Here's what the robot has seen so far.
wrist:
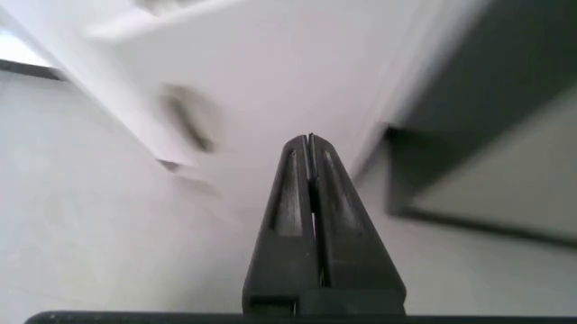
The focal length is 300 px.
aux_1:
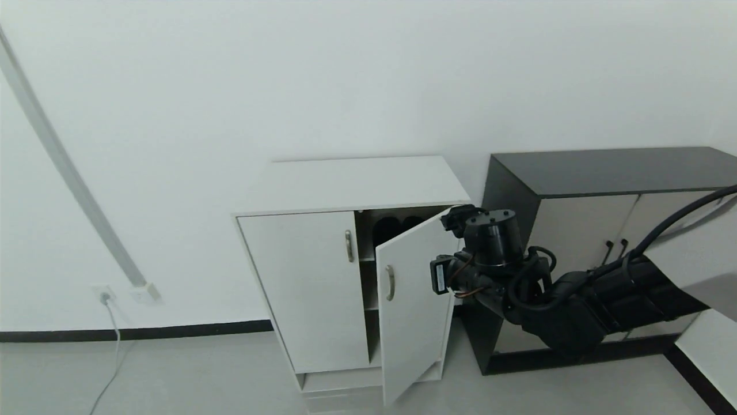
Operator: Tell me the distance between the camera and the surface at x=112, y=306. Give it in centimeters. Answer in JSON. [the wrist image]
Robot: {"estimate_cm": 82.5}
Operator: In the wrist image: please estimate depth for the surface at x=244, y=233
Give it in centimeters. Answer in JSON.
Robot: {"estimate_cm": 86.5}
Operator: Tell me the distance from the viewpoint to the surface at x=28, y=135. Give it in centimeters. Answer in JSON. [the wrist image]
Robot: {"estimate_cm": 99.5}
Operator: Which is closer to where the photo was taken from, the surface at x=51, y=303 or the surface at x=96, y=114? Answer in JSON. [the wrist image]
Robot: {"estimate": "surface at x=51, y=303"}
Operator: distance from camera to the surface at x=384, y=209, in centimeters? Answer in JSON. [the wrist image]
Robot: {"estimate_cm": 92.8}
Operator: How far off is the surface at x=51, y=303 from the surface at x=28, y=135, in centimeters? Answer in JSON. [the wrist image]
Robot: {"estimate_cm": 56.4}
